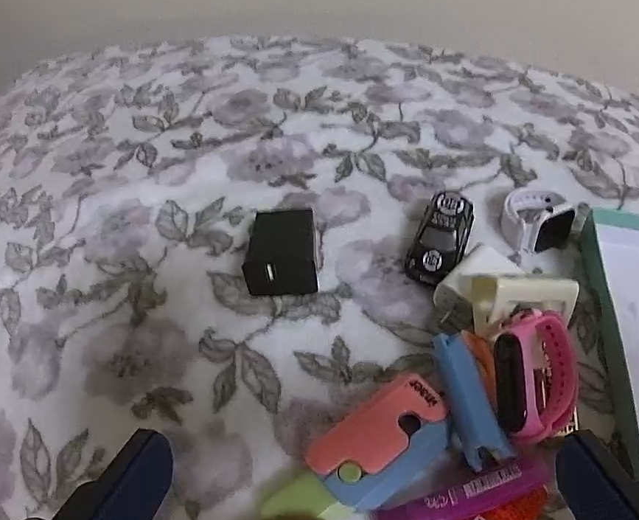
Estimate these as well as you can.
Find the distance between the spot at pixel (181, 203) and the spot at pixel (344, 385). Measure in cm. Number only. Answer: 19
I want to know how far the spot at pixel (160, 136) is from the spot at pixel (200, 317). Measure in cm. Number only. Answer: 23
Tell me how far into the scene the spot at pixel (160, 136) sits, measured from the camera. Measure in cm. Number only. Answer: 41
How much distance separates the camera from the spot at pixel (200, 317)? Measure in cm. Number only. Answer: 27
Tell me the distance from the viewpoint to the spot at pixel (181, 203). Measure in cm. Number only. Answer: 34
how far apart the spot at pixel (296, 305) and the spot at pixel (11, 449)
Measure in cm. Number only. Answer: 20
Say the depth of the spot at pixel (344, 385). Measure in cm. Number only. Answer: 23
